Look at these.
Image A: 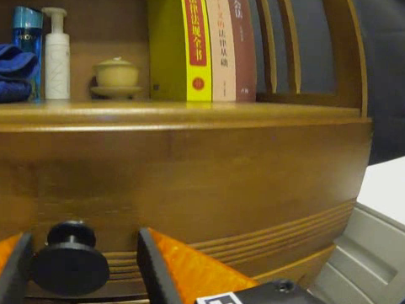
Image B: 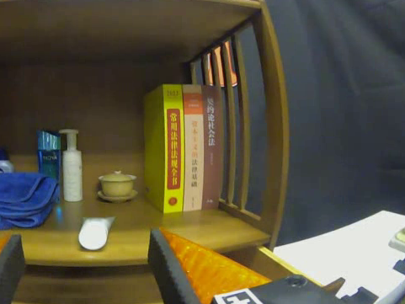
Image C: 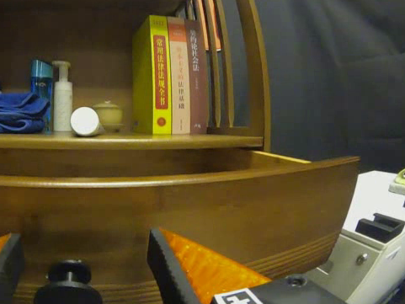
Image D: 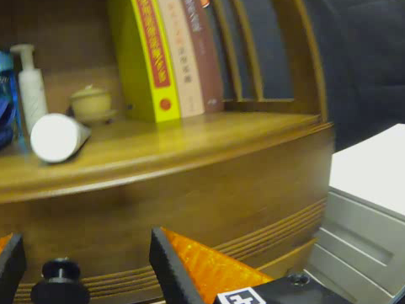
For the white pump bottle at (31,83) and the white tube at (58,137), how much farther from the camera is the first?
Roughly 214 millimeters.
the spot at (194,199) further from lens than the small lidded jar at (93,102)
Nope.
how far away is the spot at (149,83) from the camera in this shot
Roughly 389 millimeters.
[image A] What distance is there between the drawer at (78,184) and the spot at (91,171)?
Roughly 12 millimeters.
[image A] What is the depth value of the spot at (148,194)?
Roughly 170 millimeters.
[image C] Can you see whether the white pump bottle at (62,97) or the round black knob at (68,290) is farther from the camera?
The white pump bottle.
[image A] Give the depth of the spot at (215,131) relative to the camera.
Roughly 180 millimeters.
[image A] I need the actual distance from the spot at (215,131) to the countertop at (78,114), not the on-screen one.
Roughly 87 millimeters.
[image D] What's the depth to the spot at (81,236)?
Roughly 179 millimeters.
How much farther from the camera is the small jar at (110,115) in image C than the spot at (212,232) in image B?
148 millimeters.
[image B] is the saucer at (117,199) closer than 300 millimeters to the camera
Nope.
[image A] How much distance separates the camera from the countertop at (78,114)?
Roughly 145 millimeters.
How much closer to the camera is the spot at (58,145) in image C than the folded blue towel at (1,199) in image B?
58 millimeters.
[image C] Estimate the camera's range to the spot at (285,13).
Roughly 1340 millimeters.
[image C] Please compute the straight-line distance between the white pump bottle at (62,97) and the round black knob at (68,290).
Roughly 578 millimeters.
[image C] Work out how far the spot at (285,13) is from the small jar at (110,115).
Roughly 1300 millimeters.
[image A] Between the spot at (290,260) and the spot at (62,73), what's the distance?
Roughly 455 millimeters.
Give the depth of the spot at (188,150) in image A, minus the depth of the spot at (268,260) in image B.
-205 millimeters.
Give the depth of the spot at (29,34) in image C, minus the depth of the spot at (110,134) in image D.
214 millimeters.
